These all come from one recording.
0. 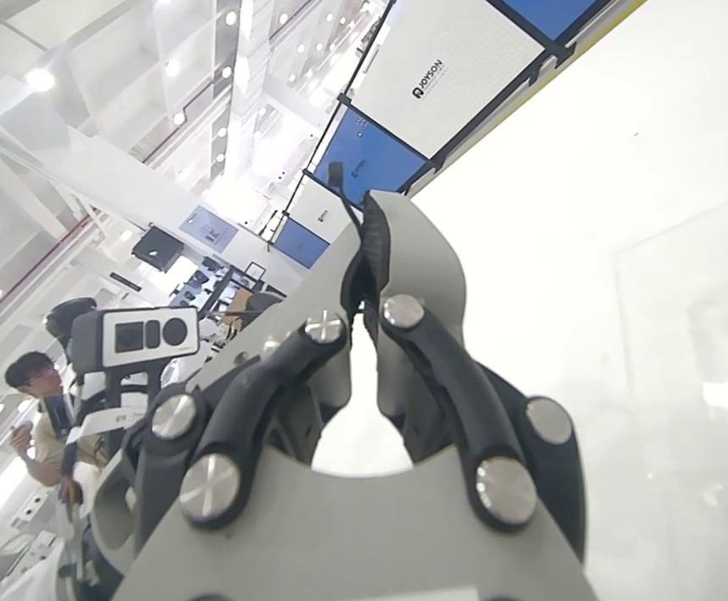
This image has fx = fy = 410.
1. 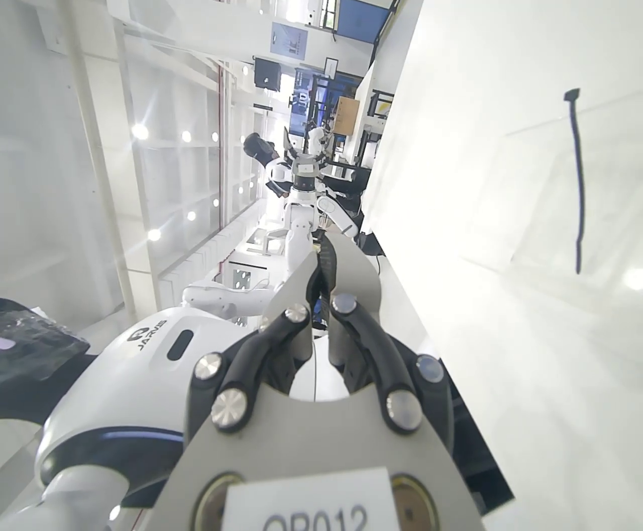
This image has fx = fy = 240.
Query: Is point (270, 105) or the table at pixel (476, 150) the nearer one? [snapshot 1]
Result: The table at pixel (476, 150)
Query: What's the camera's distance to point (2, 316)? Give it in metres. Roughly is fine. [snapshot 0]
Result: 6.2 metres
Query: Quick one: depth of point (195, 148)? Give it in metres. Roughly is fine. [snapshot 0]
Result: 6.9 metres
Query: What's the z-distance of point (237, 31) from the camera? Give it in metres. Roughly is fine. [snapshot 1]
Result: 3.6 metres
